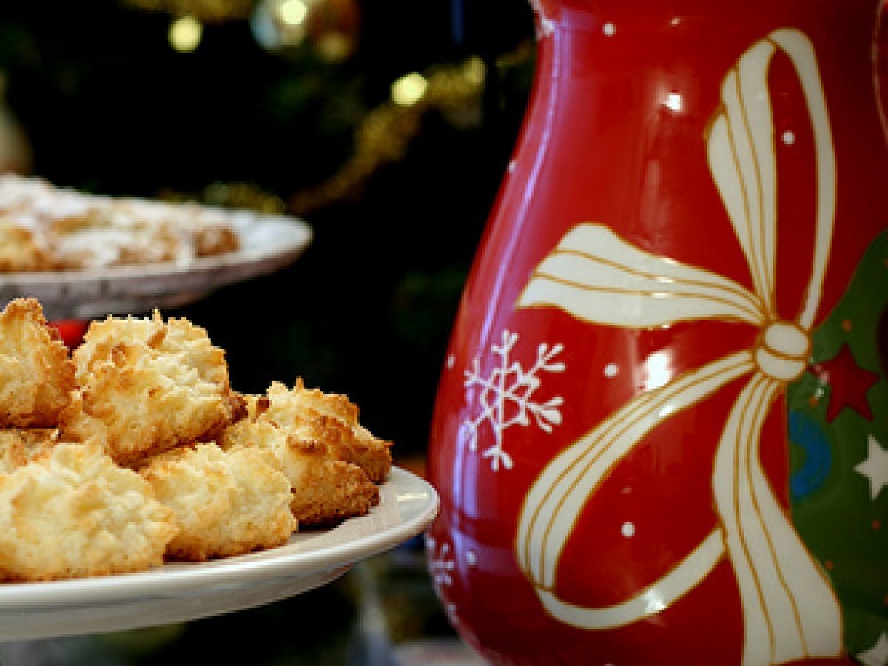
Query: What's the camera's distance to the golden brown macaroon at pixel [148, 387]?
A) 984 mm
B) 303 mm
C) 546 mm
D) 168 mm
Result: C)
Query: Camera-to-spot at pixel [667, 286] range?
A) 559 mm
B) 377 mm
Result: A)
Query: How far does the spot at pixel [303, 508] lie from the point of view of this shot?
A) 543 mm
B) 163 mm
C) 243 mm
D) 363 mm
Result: A)
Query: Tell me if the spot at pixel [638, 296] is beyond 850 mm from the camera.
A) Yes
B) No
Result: B)
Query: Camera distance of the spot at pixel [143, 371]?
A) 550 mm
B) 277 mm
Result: A)
